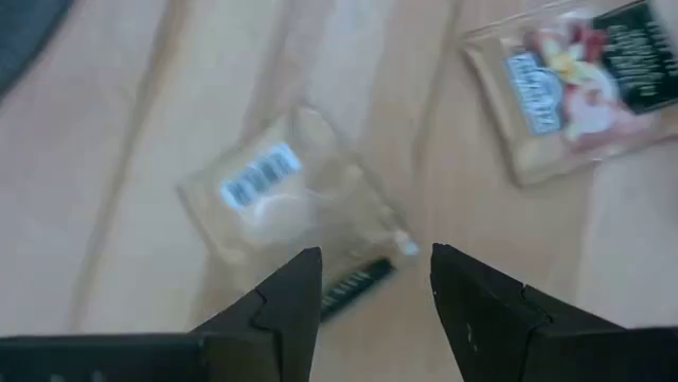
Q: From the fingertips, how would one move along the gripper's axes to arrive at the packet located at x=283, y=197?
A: 3.3 cm left, 0.8 cm up and 3.0 cm forward
